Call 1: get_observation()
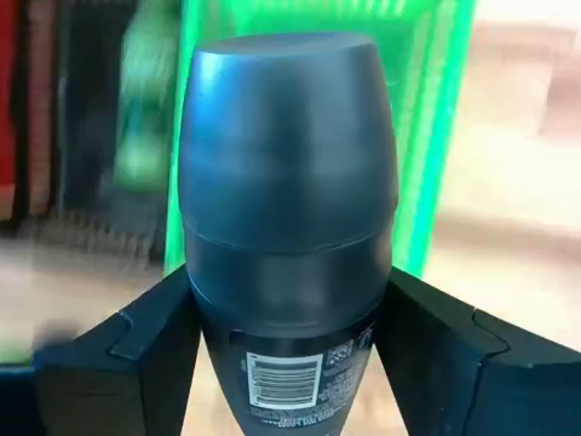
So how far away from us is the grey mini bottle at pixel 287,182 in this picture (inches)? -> 2.7 inches
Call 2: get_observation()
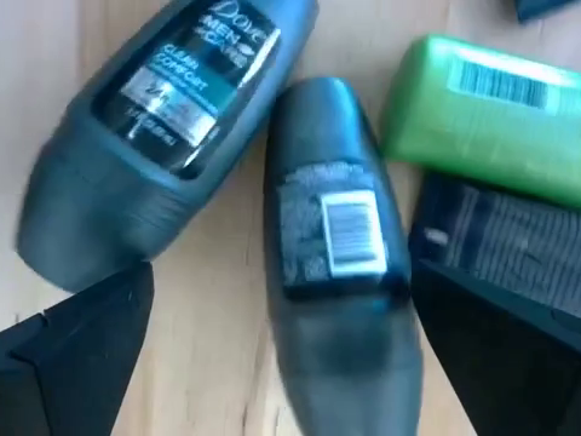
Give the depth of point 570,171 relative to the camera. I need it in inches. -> 4.6 inches
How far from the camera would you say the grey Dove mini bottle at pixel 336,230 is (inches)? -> 3.8 inches
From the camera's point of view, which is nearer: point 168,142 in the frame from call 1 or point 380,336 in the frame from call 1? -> point 380,336 in the frame from call 1
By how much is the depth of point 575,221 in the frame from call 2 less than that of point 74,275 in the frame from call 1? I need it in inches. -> 4.8 inches
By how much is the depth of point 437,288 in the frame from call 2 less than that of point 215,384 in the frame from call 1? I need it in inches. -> 6.1 inches
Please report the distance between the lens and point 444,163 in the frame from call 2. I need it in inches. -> 4.6 inches
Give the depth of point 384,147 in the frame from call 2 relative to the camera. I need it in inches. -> 4.6 inches
